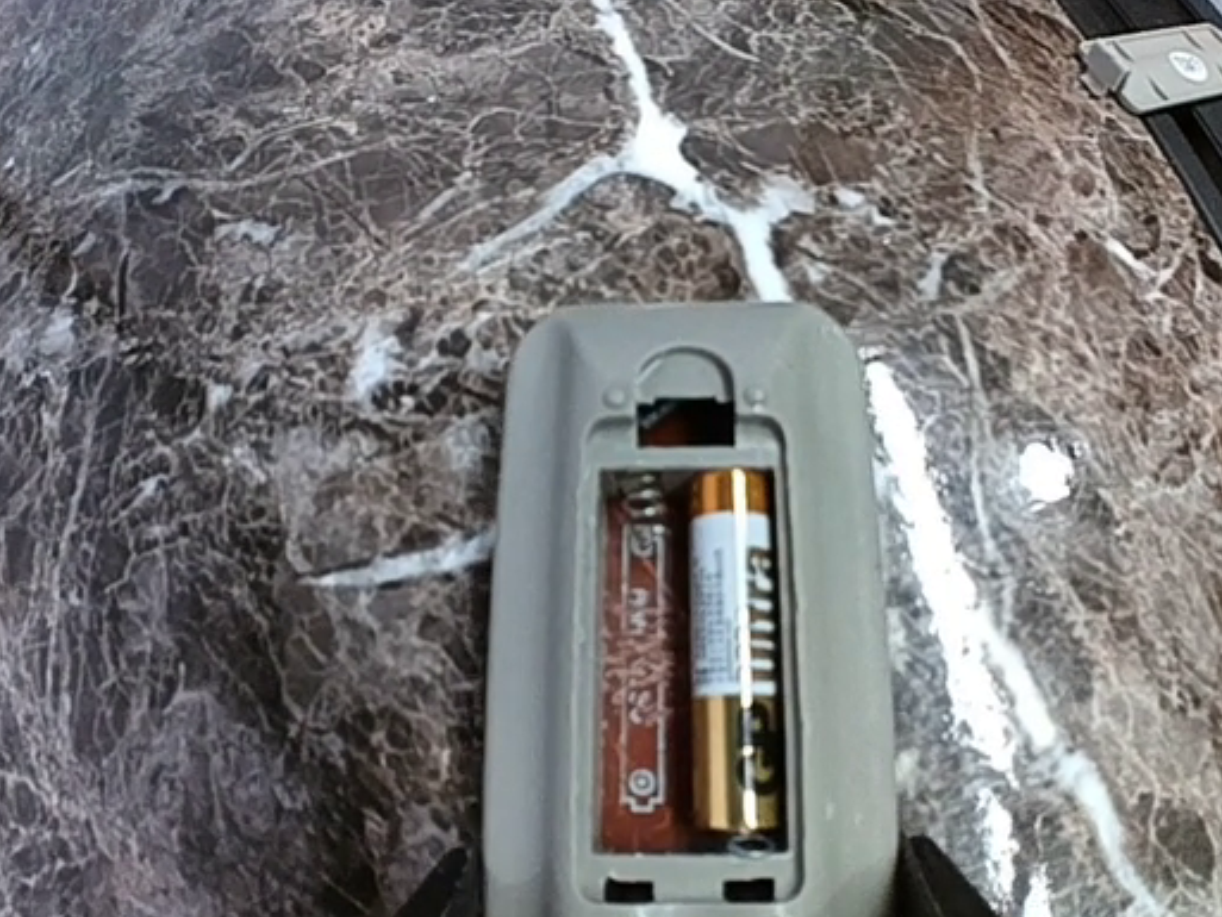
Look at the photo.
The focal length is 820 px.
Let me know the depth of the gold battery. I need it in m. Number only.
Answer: 0.093
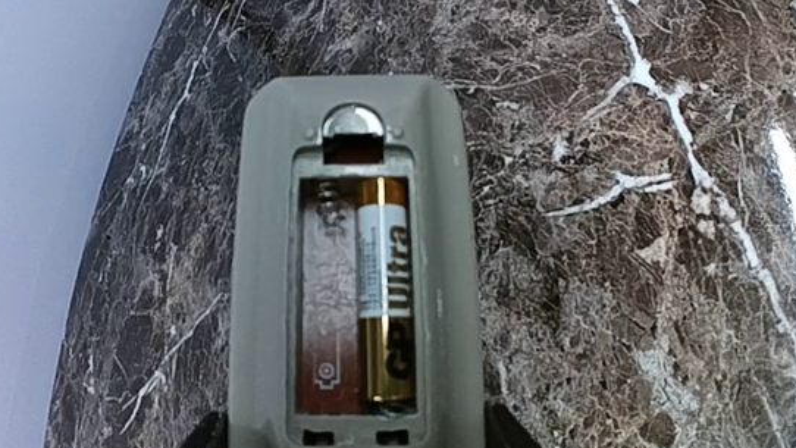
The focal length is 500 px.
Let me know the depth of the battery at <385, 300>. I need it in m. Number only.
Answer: 0.089
